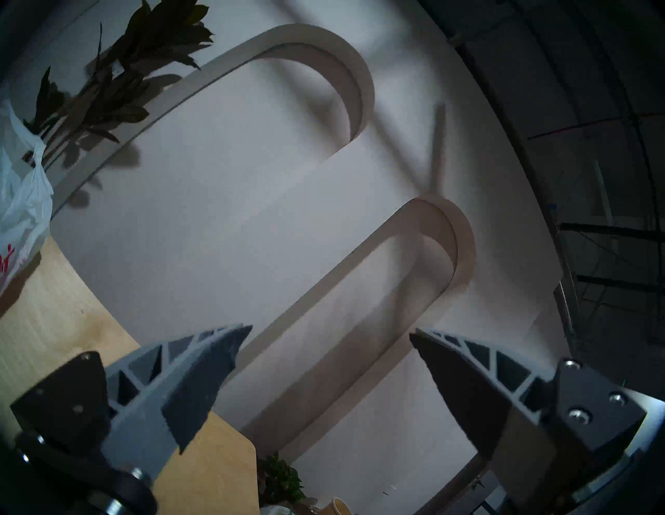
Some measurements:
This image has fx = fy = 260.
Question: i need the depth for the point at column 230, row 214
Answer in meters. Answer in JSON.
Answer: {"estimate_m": 1.44}

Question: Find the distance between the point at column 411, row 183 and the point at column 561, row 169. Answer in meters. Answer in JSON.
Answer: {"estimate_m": 3.38}

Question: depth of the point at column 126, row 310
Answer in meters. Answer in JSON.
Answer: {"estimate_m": 1.30}

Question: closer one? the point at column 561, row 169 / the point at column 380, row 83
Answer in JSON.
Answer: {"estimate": "point at column 380, row 83"}

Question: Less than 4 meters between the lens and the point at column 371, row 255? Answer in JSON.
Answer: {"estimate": true}

